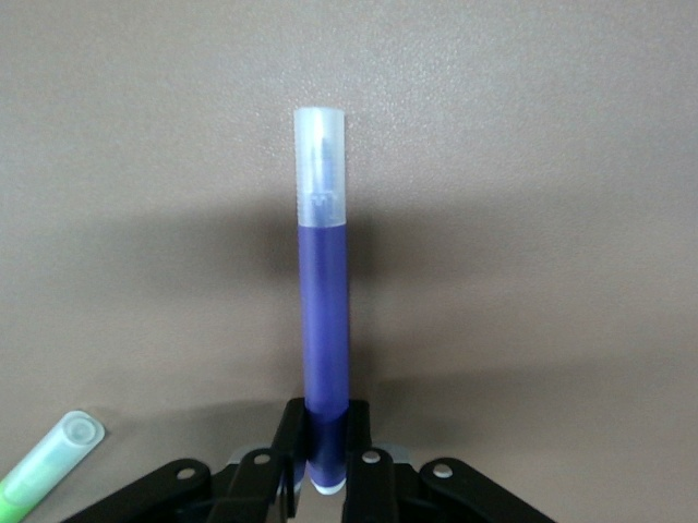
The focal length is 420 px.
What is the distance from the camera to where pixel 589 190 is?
13.6 cm

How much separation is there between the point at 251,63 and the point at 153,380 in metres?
0.115

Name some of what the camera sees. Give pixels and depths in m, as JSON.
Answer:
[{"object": "light green pen", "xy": [44, 470], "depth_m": 0.151}]

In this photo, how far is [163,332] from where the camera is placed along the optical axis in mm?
150

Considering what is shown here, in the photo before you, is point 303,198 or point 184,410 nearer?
point 303,198

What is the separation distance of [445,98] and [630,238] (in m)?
0.077

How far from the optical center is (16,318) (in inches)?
5.85

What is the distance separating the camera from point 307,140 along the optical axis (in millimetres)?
123

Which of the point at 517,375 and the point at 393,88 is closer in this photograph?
the point at 393,88

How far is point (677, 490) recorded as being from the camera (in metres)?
0.161

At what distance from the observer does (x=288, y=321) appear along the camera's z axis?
14.8cm

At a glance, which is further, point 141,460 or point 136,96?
point 141,460

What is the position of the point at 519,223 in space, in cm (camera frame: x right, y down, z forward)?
(5.5, -1.4, 13.9)

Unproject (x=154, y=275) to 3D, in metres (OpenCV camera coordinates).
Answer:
(-0.068, 0.003, 0.145)

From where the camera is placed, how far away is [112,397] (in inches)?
6.13

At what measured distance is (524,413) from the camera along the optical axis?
15.5 cm

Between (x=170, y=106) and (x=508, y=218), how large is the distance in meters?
0.114
